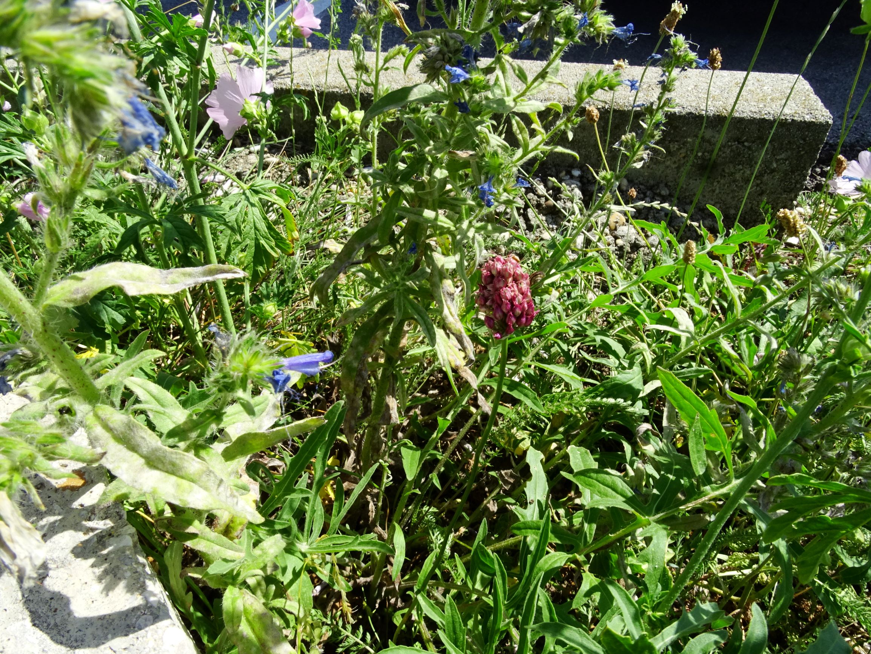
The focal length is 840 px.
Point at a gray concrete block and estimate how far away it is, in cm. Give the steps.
Position in the image: (675, 139)
Edge pixels: (218, 65), (819, 148)
Size in the image = √((819 - 218)² + (148 - 65)²) = 607 px
True size ≈ 71.0 cm
Depth = focal length · true size / size in the image = 840 · 71.0 / 607 = 98.3 cm
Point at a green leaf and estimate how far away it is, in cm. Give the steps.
Position in the image: (133, 281)
Edge pixels: (48, 289), (241, 270)
Size in the image = √((241 - 48)² + (289 - 270)²) = 194 px
True size ≈ 9.5 cm
Depth = focal length · true size / size in the image = 840 · 9.5 / 194 = 41.1 cm
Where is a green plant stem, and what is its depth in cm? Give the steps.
Position in the image: (475, 464)
Edge pixels: (421, 586), (507, 340)
Size in the image = √((507 - 421)² + (586 - 340)²) = 261 px
True size ≈ 18.1 cm
Depth = focal length · true size / size in the image = 840 · 18.1 / 261 = 58.3 cm
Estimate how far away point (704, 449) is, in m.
0.515
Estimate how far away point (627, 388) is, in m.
0.608
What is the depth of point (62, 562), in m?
0.458
